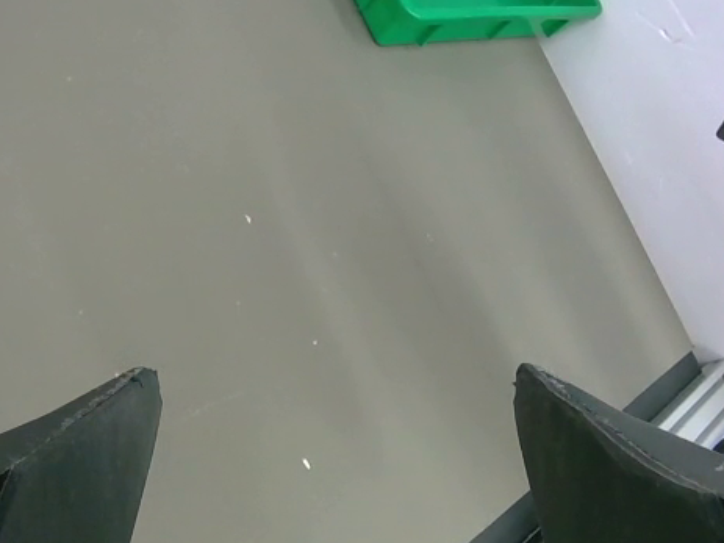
1. Taking depth into account, what's the distance between the spot at (x=670, y=243) and the spot at (x=560, y=460)?
a) 79.4 cm b) 164.5 cm c) 38.3 cm
a)
2. please estimate depth for the spot at (x=494, y=186)
a) 228.7 cm b) 65.5 cm c) 122.4 cm
b)
3. What's the depth of the spot at (x=324, y=451) in this frame?
a) 25.6 cm b) 73.8 cm c) 43.4 cm
c)
4. Seen from the camera, which is farther off, the spot at (x=670, y=243) or the spot at (x=294, y=43)?
a) the spot at (x=294, y=43) b) the spot at (x=670, y=243)
b)
5. Compute the depth of the spot at (x=308, y=96) in camera coordinates.
a) 54.9 cm b) 38.8 cm c) 109.8 cm d) 77.6 cm
a)
6. Camera distance of the spot at (x=179, y=190)?
a) 44.3 cm b) 24.1 cm
a)
7. What's the depth of the spot at (x=560, y=460) in this frame?
a) 24.1 cm b) 2.9 cm c) 11.9 cm d) 5.9 cm
c)
